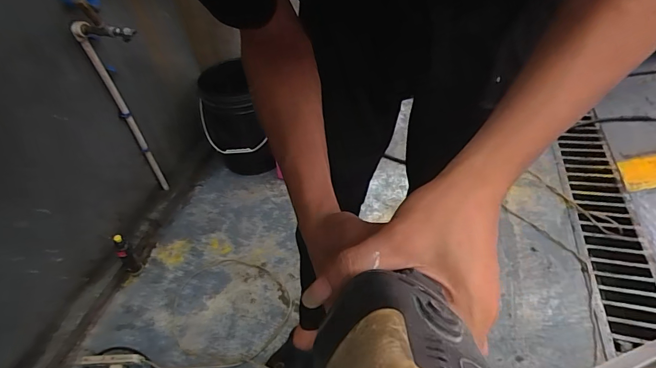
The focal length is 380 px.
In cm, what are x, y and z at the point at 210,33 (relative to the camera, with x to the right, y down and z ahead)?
(-43.8, -56.3, 140.4)

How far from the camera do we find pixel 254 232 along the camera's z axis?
1304 millimetres

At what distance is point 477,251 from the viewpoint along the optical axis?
0.237 m

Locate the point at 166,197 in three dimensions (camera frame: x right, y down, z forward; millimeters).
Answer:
(-583, 50, 1359)

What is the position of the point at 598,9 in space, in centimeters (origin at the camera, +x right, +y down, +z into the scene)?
(18.7, -12.1, 27.1)

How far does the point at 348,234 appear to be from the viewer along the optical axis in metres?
0.298

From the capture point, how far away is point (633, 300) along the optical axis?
1.107 meters

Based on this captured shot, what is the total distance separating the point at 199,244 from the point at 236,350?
39.2cm

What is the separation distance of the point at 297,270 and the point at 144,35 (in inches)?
36.10

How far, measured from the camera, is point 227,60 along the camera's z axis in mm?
1431

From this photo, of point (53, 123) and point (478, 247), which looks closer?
point (478, 247)

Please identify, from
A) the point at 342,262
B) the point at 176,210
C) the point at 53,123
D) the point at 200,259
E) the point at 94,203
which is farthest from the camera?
the point at 176,210

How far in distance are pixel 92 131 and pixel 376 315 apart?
1.162m

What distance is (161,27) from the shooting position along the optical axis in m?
1.310

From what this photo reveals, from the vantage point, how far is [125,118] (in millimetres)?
1167

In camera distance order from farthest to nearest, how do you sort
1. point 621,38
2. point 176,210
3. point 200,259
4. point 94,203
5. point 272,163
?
point 272,163
point 176,210
point 200,259
point 94,203
point 621,38

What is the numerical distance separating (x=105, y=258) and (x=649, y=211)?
1733 millimetres

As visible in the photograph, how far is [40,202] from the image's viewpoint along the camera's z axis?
97.8 centimetres

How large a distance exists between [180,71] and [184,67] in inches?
1.24

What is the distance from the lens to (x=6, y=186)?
873mm

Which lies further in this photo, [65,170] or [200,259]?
[200,259]

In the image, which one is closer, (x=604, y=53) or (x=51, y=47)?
(x=604, y=53)

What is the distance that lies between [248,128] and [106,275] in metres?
0.669
